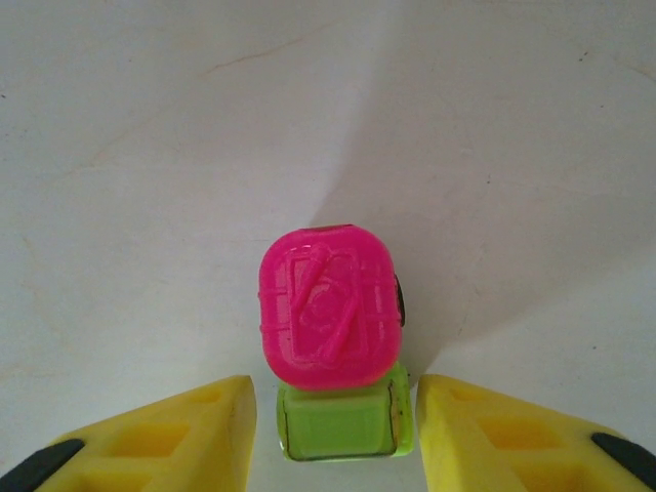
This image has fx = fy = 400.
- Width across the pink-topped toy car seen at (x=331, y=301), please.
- 0.025 meters, roughly.
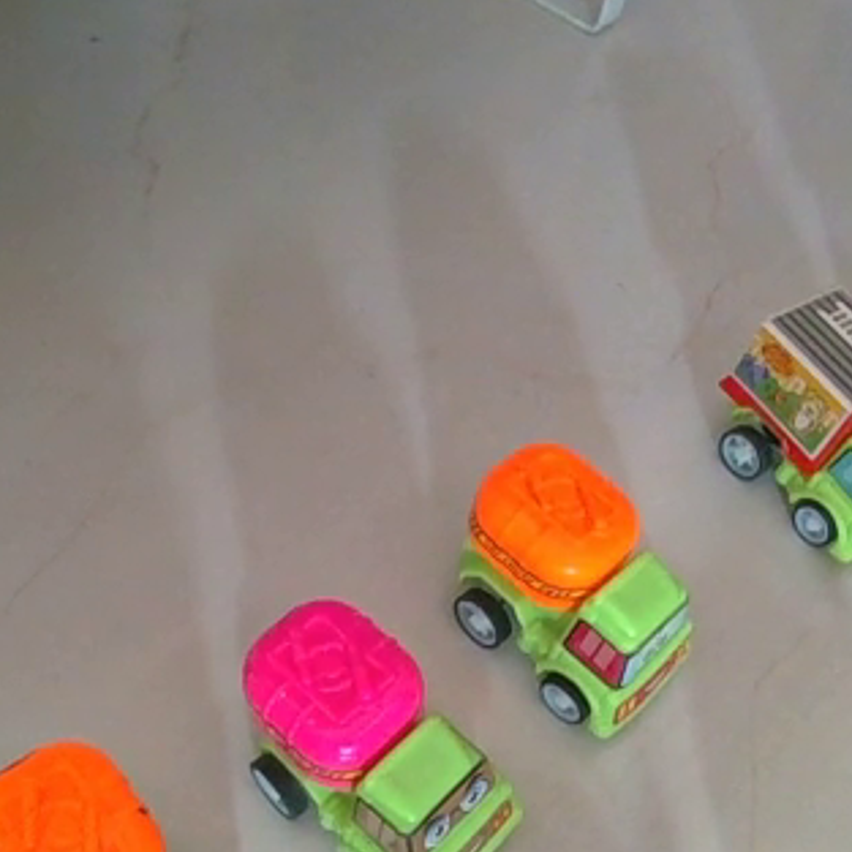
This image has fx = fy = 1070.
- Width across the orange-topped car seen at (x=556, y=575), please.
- 0.035 meters, roughly.
